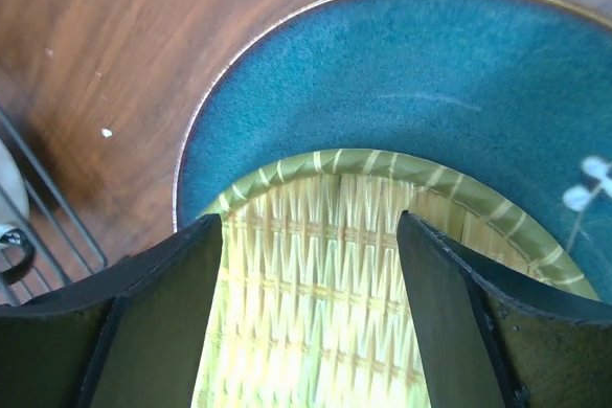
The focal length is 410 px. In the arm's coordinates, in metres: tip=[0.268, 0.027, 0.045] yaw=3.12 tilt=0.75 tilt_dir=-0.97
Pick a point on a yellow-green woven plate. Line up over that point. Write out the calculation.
Yellow-green woven plate: at (312, 337)
Where the gripper would land: (323, 210)
Error right in the image: about -0.003 m
Error up in the image: about -0.056 m
Image right, in the arm's axes = (cos(yaw), sin(yaw)) = (cos(3.12), sin(3.12)) = (-1.000, 0.022)
Image up, in the arm's axes = (-sin(yaw), cos(yaw)) = (-0.022, -1.000)
Move = error right * image right + error up * image up = -0.003 * (-1.000, 0.022) + (-0.056) * (-0.022, -1.000) = (0.004, 0.056) m
New position = tip + move = (0.268, 0.027) + (0.004, 0.056) = (0.272, 0.083) m
Length of the move = sqrt(0.004^2 + 0.056^2) = 0.056 m
Lined up to begin with (within 0.02 m)? 0.056 >= 0.02, so no
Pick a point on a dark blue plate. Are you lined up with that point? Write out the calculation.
Dark blue plate: at (503, 84)
Where the gripper would land: (323, 210)
Error right in the image: about 0.057 m
Error up in the image: about 0.050 m
Image right, in the arm's axes = (cos(yaw), sin(yaw)) = (cos(3.12), sin(3.12)) = (-1.000, 0.022)
Image up, in the arm's axes = (-sin(yaw), cos(yaw)) = (-0.022, -1.000)
Move = error right * image right + error up * image up = 0.057 * (-1.000, 0.022) + 0.050 * (-0.022, -1.000) = (-0.058, -0.049) m
New position = tip + move = (0.268, 0.027) + (-0.058, -0.049) = (0.210, -0.022) m
Length of the move = sqrt((-0.058)^2 + (-0.049)^2) = 0.076 m
Lined up (within 0.02 m)? 0.076 >= 0.02, so no
